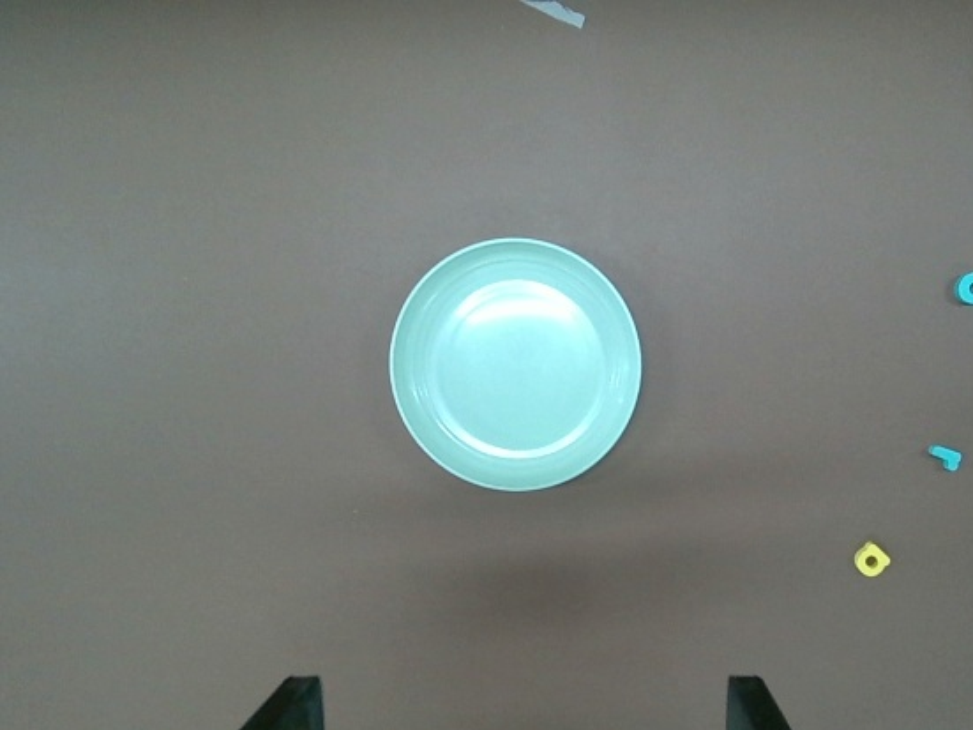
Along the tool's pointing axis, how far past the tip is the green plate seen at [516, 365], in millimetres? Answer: Approx. 397 millimetres
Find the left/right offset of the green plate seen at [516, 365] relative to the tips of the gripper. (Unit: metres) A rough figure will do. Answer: 0.03 metres to the left
